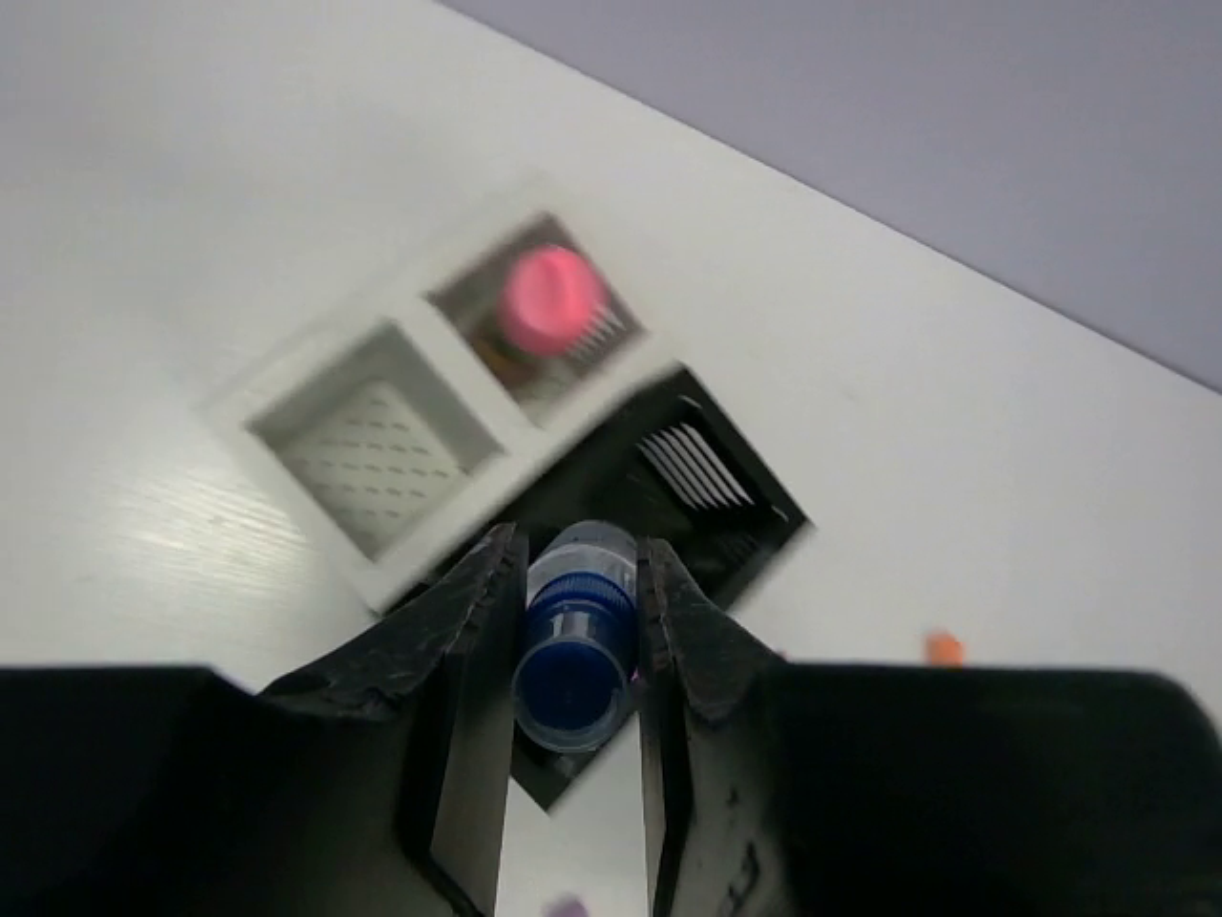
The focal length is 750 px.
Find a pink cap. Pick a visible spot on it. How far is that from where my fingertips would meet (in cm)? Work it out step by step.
Where the fingertips would meet: at (580, 549), depth ~ 14.9 cm
Pink cap: at (554, 291), depth ~ 32.1 cm
Forward = object depth - fingertip depth = 32.1 - 14.9 = 17.2 cm
Right of the fingertips ~ -1.8 cm
Down from the fingertips ~ -9.1 cm
Total distance = sqrt(forward**2 + right**2 + down**2) = sqrt(17.2**2 + (-1.8)**2 + (-9.1)**2) = 19.5 cm
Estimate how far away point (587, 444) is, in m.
0.346
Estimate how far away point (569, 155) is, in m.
0.503
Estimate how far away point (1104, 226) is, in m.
0.531
